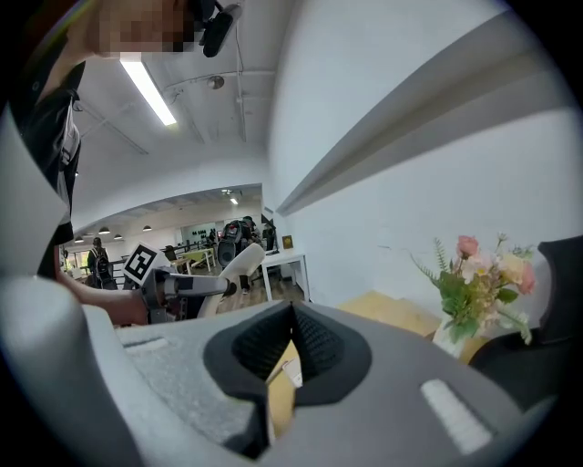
### Report the depth difference of the surface at (184, 186) with respect to the surface at (285, 135). Use cm. Reply in plain English.
The gap is 118 cm.

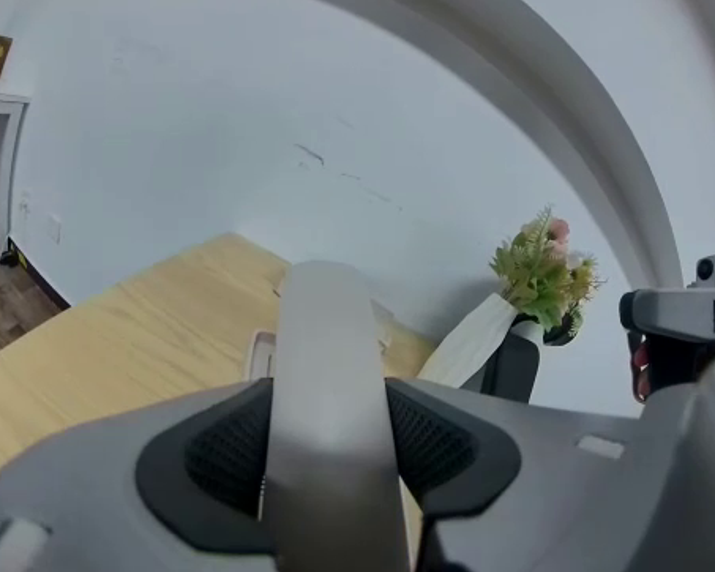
### Report the depth difference of the surface at (428, 259) with respect to the surface at (360, 154). Use cm. Reply in plain English.
The gap is 10 cm.

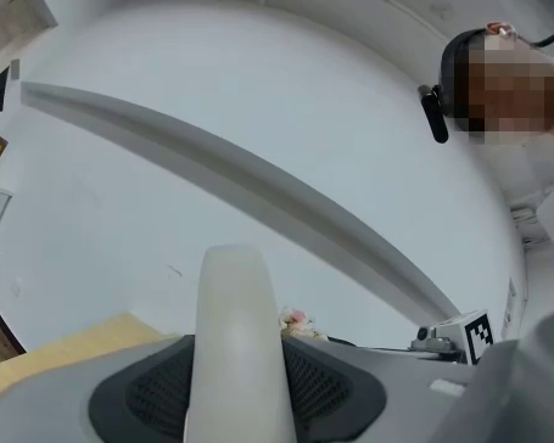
### Report the depth difference of the surface at (168, 319) with respect to the surface at (199, 407). Use cm. Reply in plain English.
The gap is 51 cm.

